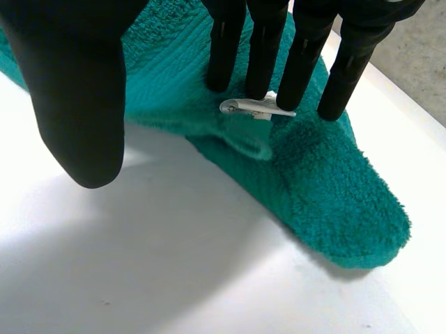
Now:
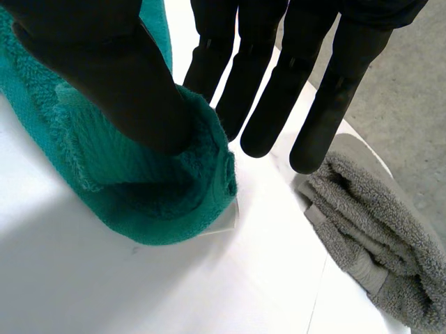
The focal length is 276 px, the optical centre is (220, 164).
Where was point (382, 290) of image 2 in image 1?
out of view
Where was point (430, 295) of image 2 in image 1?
out of view
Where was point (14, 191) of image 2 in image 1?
[255, 303]
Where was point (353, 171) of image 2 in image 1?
out of view
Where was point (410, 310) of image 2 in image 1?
out of view
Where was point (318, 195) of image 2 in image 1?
out of view
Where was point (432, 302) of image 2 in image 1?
out of view
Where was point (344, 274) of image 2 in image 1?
out of view
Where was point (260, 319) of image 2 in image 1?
out of view
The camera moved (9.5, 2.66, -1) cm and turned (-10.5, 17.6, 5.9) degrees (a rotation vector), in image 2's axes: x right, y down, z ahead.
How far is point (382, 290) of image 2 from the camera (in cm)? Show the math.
In image 1: out of view, so can't triangulate
Depth by eye ≈ 27.4 cm
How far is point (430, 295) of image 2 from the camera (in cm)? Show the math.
In image 1: out of view, so can't triangulate
Depth by eye ≈ 24.0 cm
